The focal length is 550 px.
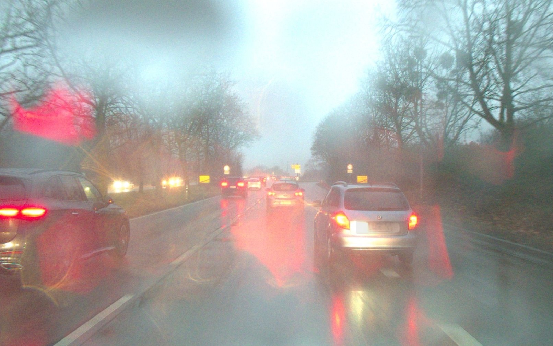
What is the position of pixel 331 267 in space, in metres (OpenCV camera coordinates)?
(0.94, 1.53, 9.38)

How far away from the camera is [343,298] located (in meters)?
9.15

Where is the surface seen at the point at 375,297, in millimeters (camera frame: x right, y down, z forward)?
(1643, 1966, 9116)

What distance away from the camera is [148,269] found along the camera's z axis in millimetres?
9270

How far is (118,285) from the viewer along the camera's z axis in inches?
312

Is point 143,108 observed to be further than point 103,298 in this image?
Yes

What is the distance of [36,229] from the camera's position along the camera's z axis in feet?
22.3

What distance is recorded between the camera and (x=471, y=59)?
23944 millimetres

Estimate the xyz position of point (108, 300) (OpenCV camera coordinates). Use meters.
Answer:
(-2.08, 1.50, 6.94)

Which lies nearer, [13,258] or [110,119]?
[13,258]

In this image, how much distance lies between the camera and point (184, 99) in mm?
33222

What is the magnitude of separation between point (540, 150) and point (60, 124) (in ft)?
80.9

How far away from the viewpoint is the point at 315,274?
29.9 feet

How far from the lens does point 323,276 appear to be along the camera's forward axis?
920 centimetres

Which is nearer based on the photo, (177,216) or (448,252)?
(448,252)

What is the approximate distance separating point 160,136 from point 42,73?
719 inches

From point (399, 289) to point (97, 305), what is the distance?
484 centimetres

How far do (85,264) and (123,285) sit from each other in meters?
1.45

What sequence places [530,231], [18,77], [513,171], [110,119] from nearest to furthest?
[530,231]
[18,77]
[513,171]
[110,119]

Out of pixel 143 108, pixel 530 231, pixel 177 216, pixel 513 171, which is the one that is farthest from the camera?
pixel 177 216

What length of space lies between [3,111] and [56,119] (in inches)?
264

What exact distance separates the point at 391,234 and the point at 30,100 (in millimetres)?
19602

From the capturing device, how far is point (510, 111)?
79.6ft
